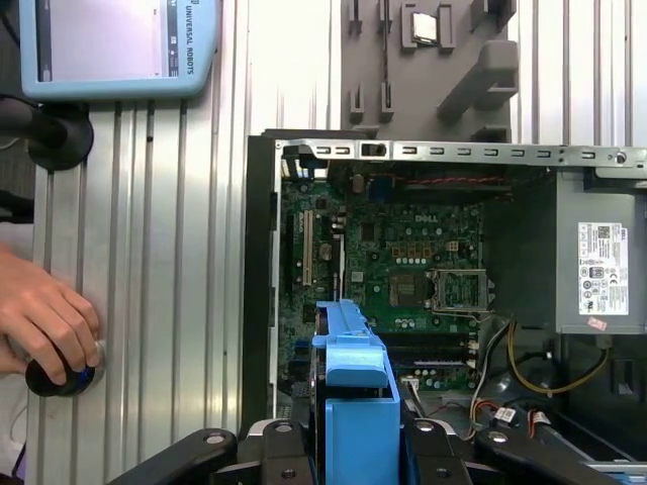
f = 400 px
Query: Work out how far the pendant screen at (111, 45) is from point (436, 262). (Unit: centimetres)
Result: about 45.5 centimetres
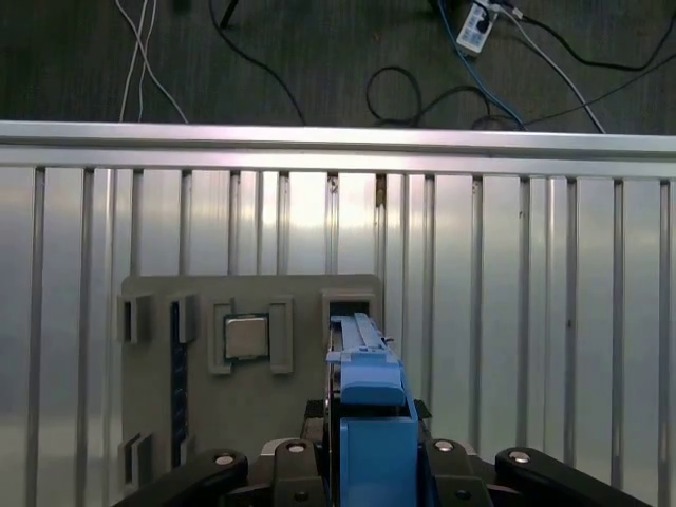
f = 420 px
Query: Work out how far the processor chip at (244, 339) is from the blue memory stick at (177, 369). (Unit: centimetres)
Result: about 5.4 centimetres
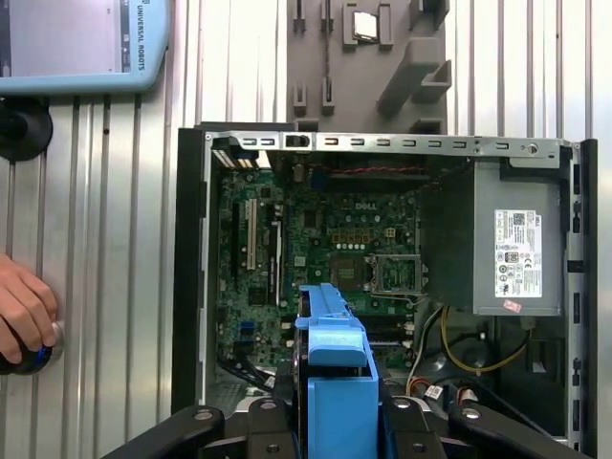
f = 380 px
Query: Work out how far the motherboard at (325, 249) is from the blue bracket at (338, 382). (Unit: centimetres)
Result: about 35.5 centimetres
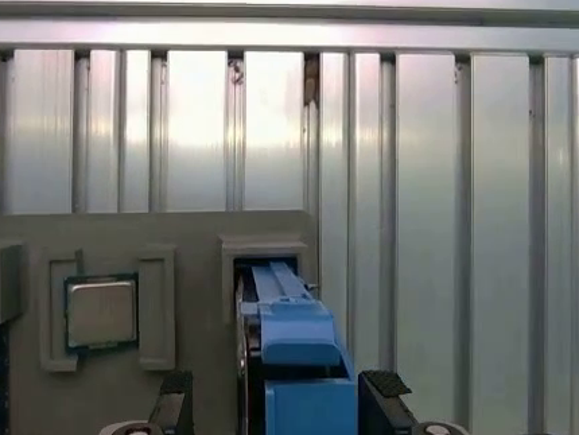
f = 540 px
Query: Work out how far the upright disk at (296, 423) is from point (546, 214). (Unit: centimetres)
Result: about 22.6 centimetres
